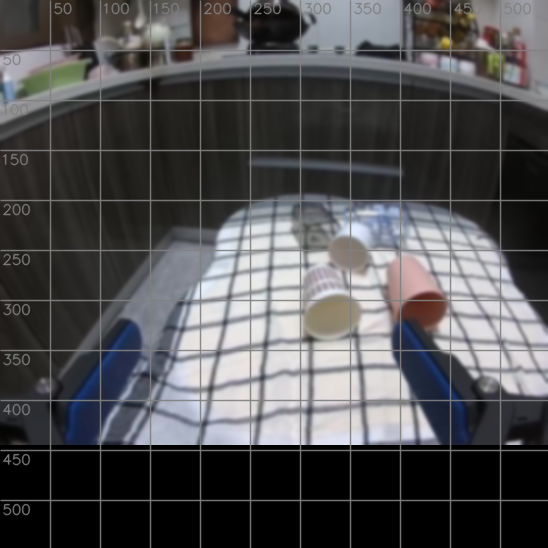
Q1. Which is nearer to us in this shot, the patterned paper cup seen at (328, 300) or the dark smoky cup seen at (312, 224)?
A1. Of the patterned paper cup seen at (328, 300) and the dark smoky cup seen at (312, 224), the camera is closer to the patterned paper cup.

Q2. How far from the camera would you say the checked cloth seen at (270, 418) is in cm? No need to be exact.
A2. The checked cloth seen at (270, 418) is at a depth of 27 cm.

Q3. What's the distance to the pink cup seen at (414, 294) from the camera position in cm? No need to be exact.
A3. The depth of the pink cup seen at (414, 294) is 34 cm.

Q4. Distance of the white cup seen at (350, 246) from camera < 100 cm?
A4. Yes

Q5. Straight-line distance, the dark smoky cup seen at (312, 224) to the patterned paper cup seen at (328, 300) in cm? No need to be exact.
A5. In the real scene, the dark smoky cup seen at (312, 224) and the patterned paper cup seen at (328, 300) are separated by 21 cm, point to point.

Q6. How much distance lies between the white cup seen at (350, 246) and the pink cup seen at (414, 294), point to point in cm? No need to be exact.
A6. The vector from the white cup seen at (350, 246) to the pink cup seen at (414, 294) has a length of 15 cm.

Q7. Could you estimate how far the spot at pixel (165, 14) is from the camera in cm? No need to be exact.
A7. The spot at pixel (165, 14) appears at a camera distance of 136 cm.

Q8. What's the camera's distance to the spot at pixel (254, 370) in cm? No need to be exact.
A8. The depth of the spot at pixel (254, 370) is 33 cm.

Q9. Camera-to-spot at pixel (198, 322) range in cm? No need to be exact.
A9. The spot at pixel (198, 322) lies at roughly 40 cm from the camera.

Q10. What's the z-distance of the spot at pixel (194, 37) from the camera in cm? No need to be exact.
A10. Looking through the camera, the spot at pixel (194, 37) is about 142 cm away.

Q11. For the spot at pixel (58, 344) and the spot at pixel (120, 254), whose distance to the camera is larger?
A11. Between the spot at pixel (58, 344) and the spot at pixel (120, 254), the more distant from the lens is the spot at pixel (120, 254).

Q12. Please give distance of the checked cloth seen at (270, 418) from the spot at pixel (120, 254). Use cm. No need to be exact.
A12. The spot at pixel (120, 254) lies at a distance from the checked cloth seen at (270, 418) of about 92 cm.

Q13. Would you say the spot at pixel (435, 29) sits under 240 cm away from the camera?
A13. Yes

